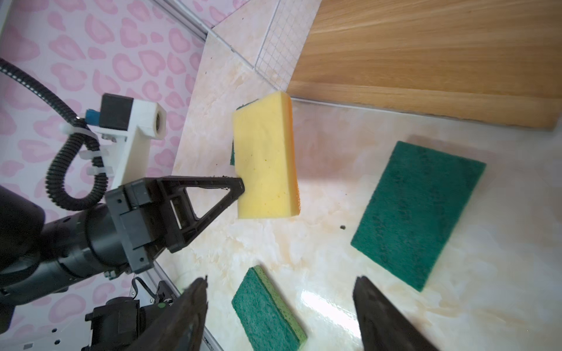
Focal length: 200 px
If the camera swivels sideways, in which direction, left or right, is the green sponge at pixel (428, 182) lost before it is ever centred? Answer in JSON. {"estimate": "left"}
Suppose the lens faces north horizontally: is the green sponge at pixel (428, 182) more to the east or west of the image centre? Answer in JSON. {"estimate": "east"}
